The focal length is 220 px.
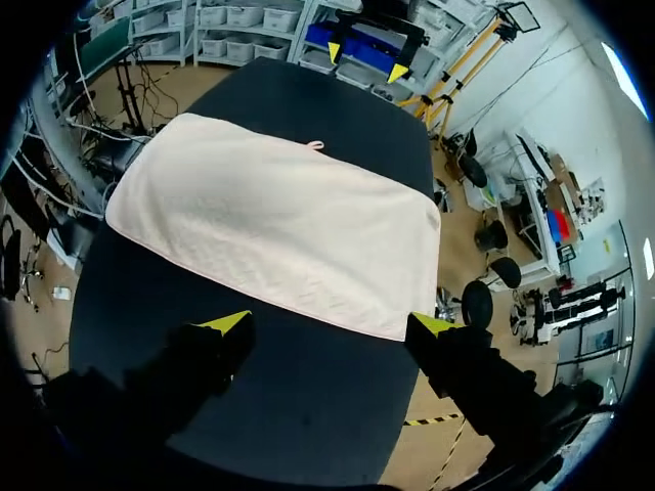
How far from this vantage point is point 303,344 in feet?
0.989

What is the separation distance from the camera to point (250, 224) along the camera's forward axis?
0.339 m

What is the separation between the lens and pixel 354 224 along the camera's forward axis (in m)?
0.403

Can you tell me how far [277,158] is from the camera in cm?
40.1

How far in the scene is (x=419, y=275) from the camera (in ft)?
1.354

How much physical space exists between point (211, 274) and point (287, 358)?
0.171 metres

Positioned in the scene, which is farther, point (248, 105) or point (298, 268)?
point (248, 105)

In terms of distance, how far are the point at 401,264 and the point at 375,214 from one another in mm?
113

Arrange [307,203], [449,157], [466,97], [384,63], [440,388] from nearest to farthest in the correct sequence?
[440,388] → [307,203] → [384,63] → [466,97] → [449,157]

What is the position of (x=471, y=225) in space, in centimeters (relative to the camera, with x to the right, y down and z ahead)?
(136.3, -16.3, 179.6)

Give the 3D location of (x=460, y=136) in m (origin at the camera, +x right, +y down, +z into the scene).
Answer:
(1.507, -1.245, 1.995)

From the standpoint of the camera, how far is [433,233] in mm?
466

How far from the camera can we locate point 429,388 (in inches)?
42.83

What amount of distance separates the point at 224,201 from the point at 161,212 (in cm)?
12.4

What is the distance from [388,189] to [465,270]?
1.519m

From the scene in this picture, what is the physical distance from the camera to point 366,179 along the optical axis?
17.85 inches

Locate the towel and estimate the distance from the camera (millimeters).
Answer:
(275, 219), 356 millimeters

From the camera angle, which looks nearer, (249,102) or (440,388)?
(440,388)
